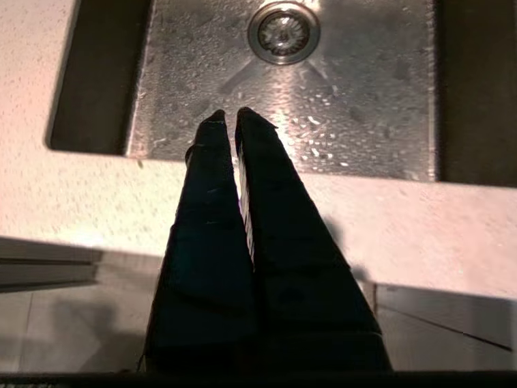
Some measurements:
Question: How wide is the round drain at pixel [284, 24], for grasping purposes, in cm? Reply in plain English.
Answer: To grasp the round drain at pixel [284, 24], the gripper must open about 11.3 cm.

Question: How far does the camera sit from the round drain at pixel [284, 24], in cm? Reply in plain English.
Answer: The estimated depth of the round drain at pixel [284, 24] from the camera is 70.5 cm.

